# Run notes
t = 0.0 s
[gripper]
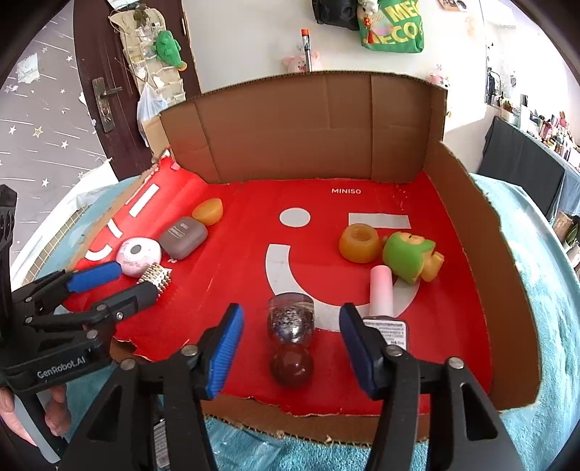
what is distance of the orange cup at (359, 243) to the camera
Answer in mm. 174 mm
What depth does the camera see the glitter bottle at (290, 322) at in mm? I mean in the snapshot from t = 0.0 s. 127 mm
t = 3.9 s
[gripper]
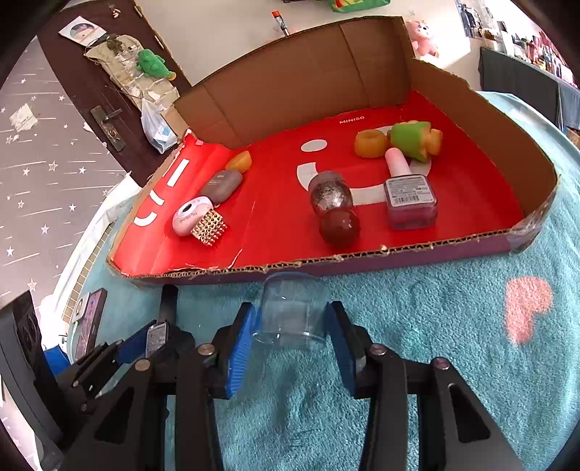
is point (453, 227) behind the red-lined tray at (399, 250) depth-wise yes
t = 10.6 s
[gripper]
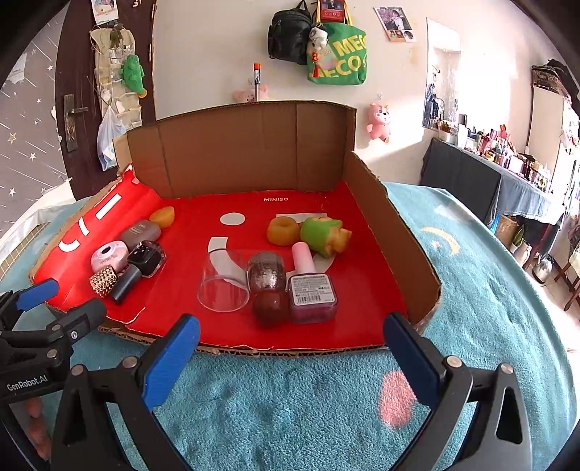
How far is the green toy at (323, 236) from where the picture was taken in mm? 199 mm
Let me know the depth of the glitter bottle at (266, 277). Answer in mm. 164 mm
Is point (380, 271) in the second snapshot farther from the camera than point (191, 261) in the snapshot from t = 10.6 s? no
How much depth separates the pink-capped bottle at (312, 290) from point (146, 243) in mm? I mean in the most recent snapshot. 43 mm
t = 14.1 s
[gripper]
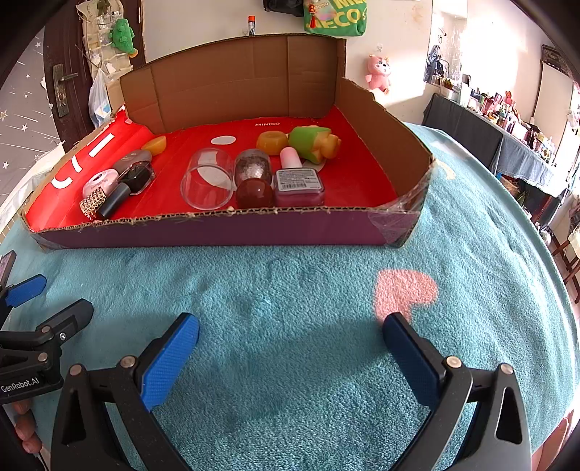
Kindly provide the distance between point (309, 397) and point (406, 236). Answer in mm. 110 mm
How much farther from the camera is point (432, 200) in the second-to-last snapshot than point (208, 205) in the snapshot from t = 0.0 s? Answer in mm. 113 mm
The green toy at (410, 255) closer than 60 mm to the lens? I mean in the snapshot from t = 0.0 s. no
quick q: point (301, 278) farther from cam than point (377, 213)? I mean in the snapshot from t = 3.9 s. no
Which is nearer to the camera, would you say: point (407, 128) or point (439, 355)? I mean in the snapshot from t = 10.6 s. point (439, 355)
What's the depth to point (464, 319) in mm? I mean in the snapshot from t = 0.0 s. 115 mm
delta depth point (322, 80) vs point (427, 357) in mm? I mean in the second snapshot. 141 mm
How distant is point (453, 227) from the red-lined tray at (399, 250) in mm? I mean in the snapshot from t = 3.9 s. 72 mm
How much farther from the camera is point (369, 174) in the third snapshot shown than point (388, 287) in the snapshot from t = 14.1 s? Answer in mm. 74 mm
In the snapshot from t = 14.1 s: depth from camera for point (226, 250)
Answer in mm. 141 mm
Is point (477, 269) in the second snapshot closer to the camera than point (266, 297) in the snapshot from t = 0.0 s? yes
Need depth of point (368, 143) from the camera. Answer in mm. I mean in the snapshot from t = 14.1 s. 173 mm
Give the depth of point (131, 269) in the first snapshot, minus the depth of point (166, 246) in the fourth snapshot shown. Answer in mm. 37 mm
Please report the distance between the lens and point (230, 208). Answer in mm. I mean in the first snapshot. 259 mm
